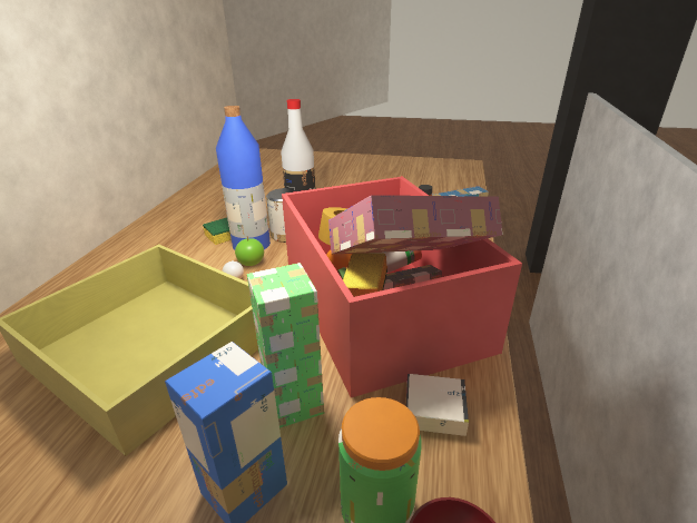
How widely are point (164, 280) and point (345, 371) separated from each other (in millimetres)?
468

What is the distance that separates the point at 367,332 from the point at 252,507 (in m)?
0.242

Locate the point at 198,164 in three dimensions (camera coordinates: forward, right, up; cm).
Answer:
(142.2, -48.8, 31.7)

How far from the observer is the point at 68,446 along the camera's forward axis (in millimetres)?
564

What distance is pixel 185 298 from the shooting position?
2.748 feet

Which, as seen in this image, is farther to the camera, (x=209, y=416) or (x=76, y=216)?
(x=76, y=216)

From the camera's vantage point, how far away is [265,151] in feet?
5.432

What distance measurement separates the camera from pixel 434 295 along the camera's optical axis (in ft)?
1.923

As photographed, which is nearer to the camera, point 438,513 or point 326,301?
point 438,513

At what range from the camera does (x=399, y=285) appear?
71.5cm

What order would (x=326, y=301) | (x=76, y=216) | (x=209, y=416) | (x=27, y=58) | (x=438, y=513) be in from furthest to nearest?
(x=76, y=216)
(x=27, y=58)
(x=326, y=301)
(x=438, y=513)
(x=209, y=416)

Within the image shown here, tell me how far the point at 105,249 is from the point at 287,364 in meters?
0.704

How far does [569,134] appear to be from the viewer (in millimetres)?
1819

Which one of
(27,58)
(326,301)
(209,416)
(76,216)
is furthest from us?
(76,216)

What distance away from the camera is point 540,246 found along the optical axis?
2095mm

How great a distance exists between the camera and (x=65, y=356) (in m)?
0.704

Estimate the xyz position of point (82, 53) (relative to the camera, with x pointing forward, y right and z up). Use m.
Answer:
(0.935, -0.569, 0.444)

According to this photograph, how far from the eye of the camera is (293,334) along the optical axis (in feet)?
1.689

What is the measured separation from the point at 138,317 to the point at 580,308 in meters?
1.136

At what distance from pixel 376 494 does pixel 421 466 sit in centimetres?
14.5

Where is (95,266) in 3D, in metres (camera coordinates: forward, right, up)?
(0.950, -0.553, -0.011)

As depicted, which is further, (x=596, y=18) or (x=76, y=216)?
(x=596, y=18)

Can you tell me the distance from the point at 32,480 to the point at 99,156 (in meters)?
0.727
